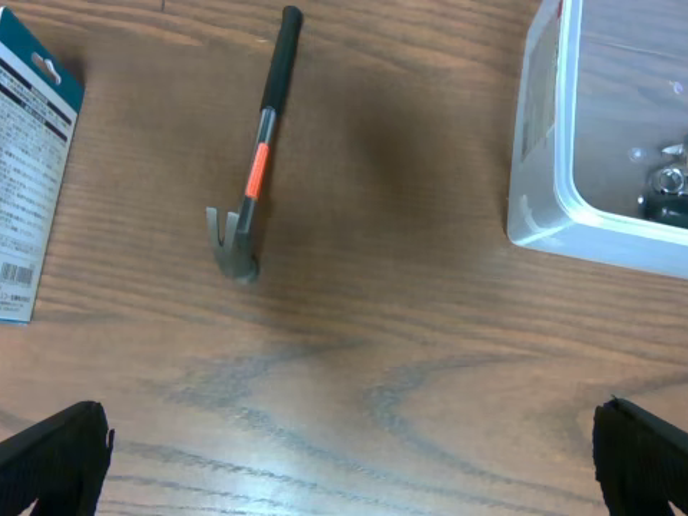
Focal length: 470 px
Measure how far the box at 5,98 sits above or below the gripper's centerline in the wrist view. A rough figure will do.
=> 4 centimeters up
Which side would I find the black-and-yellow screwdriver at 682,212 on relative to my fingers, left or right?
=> right
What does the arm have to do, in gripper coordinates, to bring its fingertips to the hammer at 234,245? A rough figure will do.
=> 7 centimeters left / 4 centimeters down / 17 centimeters forward
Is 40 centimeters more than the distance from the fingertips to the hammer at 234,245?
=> yes
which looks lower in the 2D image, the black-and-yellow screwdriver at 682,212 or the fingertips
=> the fingertips
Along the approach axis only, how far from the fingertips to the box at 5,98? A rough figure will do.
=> 17 centimeters
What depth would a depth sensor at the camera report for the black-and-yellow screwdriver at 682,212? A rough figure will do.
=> 30 centimeters
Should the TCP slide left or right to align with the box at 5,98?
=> left
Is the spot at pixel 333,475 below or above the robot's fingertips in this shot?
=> below
